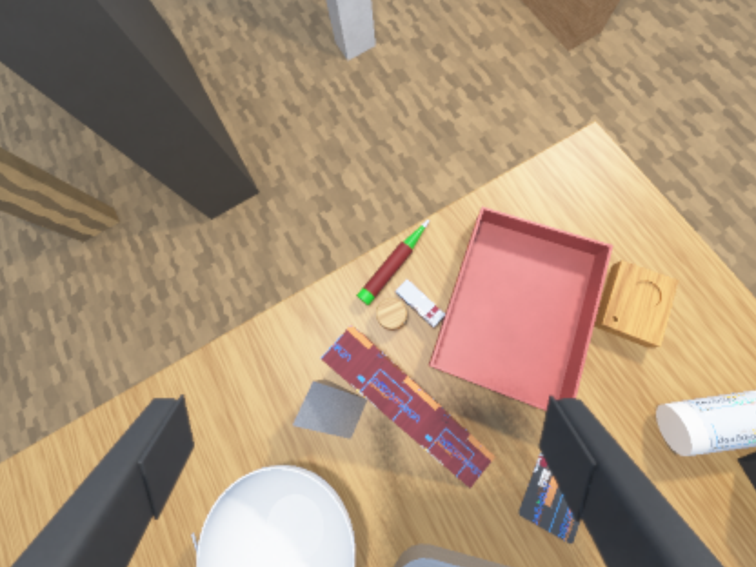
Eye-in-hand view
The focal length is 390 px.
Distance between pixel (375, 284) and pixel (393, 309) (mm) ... 36 mm
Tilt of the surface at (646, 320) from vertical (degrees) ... 90 deg
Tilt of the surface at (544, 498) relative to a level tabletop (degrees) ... 0 deg
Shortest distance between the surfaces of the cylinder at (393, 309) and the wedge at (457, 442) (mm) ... 20 mm
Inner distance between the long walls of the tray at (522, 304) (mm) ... 134 mm
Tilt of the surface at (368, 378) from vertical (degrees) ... 62 deg
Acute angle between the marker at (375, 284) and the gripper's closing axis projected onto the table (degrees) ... 50 deg
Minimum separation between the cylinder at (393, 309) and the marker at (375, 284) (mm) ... 9 mm
